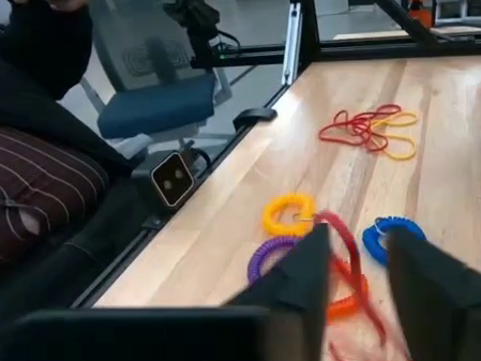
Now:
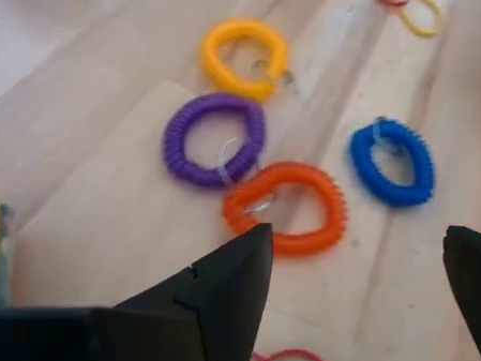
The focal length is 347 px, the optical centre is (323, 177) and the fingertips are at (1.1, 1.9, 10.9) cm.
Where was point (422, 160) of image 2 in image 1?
[417, 234]
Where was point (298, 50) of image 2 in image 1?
[320, 199]
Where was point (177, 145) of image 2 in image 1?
[255, 271]
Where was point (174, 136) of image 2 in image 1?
[253, 266]
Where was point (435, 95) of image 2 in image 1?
[421, 193]
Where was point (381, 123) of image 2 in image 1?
[380, 221]
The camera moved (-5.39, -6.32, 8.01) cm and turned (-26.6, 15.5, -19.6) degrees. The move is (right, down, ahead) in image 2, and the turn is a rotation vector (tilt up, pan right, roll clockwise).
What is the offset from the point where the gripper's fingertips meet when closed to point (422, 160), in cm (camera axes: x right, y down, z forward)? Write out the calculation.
Same point in image 1: (417, 234)
Lens distortion: small
With the camera's turn undone = (417, 234) rotated by (26.6, -15.5, 19.6) degrees = (326, 84)
Shift in x = 326 - 422 = -96 px
Pixels from centre = 326 - 323 = 3 px
Depth = (focal length * move right - pixels from centre * move ahead) / shift = (347 * (-5.39) - 3 * 8.01) / (-96) = (-1870.33 - 24.03) / (-96) = -1894.36 / (-96) = 19.7 cm
Right of the camera = (x - centre x) * depth / focal length = (422 - 323) * 19.7 / 347 = 5.6 cm
Down from the camera = (y - centre y) * depth / focal length = (160 - 177) * 19.7 / 347 = -1.0 cm
From the fingertips = (right, down, depth) - fingertips = (5.6, -1.0, 19.7) - (1.1, 1.9, 10.9) = (4.5, -2.9, 8.8) cm
If I closed now, would that point be between the fingertips? no
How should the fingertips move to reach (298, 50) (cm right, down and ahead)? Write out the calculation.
Same point in image 1: (320, 199)
Lens distortion: small
With the camera's turn undone = (320, 199) rotated by (26.6, -15.5, 19.6) degrees = (241, 9)
Shift in x = 241 - 298 = -57 px
Pixels from centre = 241 - 323 = -82 px
Depth = (focal length * move right - pixels from centre * move ahead) / shift = (347 * (-5.39) - (-82) * 8.01) / (-57) = (-1870.33 - (-656.82)) / (-57) = -1213.51 / (-57) = 21.3 cm
Right of the camera = (x - centre x) * depth / focal length = (298 - 323) * 21.3 / 347 = -1.5 cm
Down from the camera = (y - centre y) * depth / focal length = (50 - 177) * 21.3 / 347 = -7.8 cm
From the fingertips = (right, down, depth) - fingertips = (-1.5, -7.8, 21.3) - (1.1, 1.9, 10.9) = (-2.6, -9.7, 10.4) cm
If I closed now, would that point be between the fingertips? no
